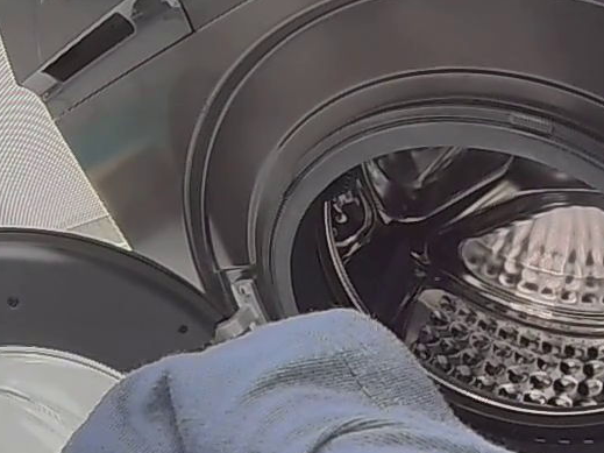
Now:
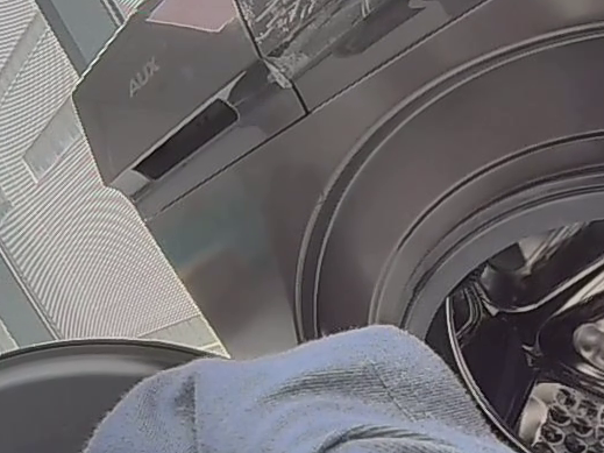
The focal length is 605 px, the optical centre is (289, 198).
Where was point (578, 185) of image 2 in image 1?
[423, 115]
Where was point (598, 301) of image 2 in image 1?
[486, 216]
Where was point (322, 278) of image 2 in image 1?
[209, 178]
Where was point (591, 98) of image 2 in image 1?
[436, 40]
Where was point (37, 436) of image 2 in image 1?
out of view
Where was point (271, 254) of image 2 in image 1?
[164, 156]
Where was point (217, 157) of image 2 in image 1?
[116, 65]
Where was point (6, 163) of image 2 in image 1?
out of view
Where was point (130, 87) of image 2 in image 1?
out of view
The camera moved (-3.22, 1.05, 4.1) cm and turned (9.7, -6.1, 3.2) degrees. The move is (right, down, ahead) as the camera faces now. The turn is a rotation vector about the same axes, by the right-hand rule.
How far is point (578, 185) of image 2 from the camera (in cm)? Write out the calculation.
Same point in image 1: (423, 115)
Lens distortion: too large to triangulate
Estimated depth ≈ 26.3 cm
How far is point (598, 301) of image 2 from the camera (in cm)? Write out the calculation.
Same point in image 1: (486, 216)
Lens distortion: too large to triangulate
Estimated depth ≈ 59.4 cm
